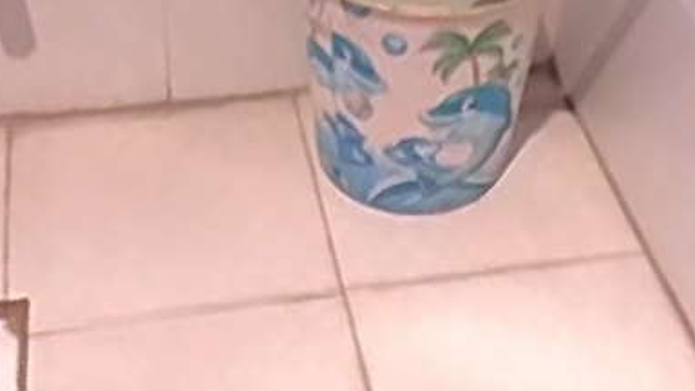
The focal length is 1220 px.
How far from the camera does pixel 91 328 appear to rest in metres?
1.14

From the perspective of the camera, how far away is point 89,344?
3.681 ft

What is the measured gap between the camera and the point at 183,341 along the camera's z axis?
44.37 inches

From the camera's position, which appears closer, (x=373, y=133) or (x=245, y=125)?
(x=373, y=133)

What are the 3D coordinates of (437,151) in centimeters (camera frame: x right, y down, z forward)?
(8.8, -4.3, 118.8)

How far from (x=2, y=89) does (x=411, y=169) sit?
46.2cm

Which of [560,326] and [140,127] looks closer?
[560,326]

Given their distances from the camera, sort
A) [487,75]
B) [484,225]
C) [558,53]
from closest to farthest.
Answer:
[487,75] < [484,225] < [558,53]

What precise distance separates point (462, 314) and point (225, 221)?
25.8 cm

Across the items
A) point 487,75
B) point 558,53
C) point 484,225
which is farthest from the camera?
point 558,53

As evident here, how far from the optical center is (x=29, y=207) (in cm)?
125.4

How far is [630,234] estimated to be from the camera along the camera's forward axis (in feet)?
4.10

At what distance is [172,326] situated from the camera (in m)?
1.14

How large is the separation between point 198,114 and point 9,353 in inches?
14.49

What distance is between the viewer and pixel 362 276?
120.7 cm

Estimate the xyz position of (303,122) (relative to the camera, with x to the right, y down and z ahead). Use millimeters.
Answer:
(-50, -83, 1383)

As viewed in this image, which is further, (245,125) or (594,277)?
(245,125)

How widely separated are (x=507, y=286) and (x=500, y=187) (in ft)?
0.48

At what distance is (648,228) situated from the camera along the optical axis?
122.3cm

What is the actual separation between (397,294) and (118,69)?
41.7 centimetres

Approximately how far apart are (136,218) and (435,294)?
1.018 feet

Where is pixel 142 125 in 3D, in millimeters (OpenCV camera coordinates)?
(-224, -76, 1346)

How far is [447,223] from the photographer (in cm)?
126.4
